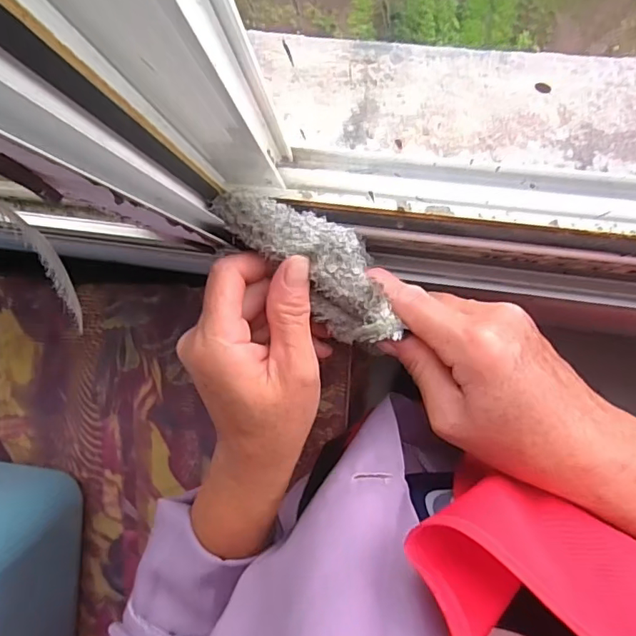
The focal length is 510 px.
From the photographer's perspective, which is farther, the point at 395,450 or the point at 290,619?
the point at 395,450

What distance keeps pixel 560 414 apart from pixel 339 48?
26.8cm

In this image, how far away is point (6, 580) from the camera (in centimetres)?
44.9

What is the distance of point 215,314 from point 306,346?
48mm

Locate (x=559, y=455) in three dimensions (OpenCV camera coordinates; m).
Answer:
(0.105, 0.060, 0.229)

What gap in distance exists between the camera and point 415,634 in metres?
0.21

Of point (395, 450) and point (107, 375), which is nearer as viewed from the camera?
point (395, 450)

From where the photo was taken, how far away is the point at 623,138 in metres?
0.33

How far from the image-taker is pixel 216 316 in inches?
9.46

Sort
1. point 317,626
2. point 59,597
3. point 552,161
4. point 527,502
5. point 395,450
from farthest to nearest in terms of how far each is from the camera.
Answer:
point 59,597
point 552,161
point 395,450
point 527,502
point 317,626

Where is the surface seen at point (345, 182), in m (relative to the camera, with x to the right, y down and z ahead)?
(0.017, -0.086, 0.327)

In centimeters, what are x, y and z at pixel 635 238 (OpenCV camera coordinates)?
(15.3, -3.9, 25.8)

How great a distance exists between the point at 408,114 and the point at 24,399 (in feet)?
1.96

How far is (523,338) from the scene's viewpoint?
23.6cm

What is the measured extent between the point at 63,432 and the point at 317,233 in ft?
1.81

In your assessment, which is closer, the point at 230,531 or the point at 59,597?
the point at 230,531

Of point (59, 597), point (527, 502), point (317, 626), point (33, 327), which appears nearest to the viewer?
point (317, 626)

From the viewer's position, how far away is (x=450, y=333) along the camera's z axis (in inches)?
9.24

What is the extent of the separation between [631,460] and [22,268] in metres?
0.64

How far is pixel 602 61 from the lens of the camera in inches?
13.22

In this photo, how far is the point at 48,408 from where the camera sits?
2.123 ft

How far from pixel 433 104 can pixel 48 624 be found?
63.2cm

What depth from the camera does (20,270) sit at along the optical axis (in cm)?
61.4
